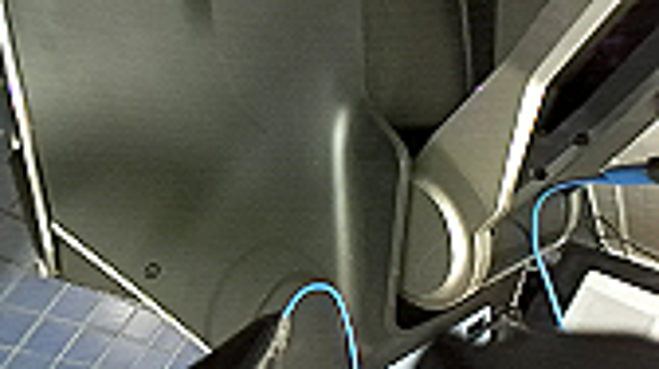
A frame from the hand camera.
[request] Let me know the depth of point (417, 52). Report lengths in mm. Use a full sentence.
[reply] The distance from the camera to point (417, 52) is 361 millimetres.
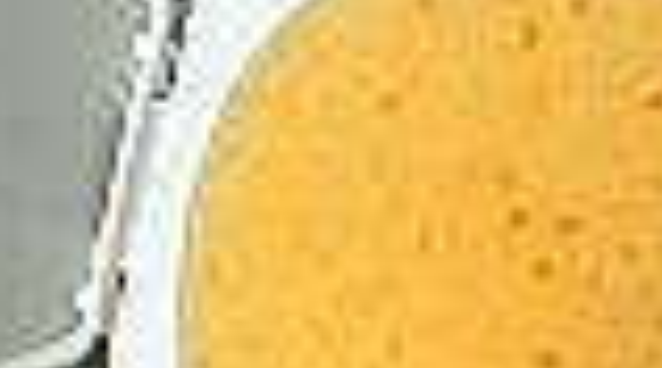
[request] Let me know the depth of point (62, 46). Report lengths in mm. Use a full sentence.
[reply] The distance from the camera to point (62, 46) is 506 millimetres.
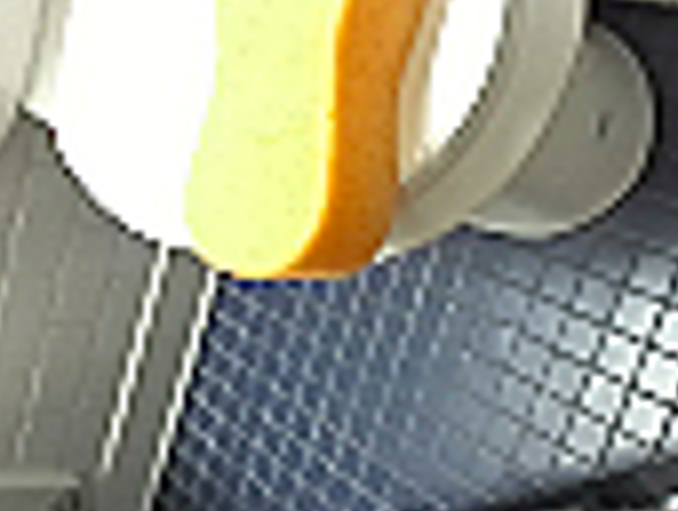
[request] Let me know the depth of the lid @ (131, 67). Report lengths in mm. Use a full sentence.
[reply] The distance from the camera to the lid @ (131, 67) is 662 millimetres.
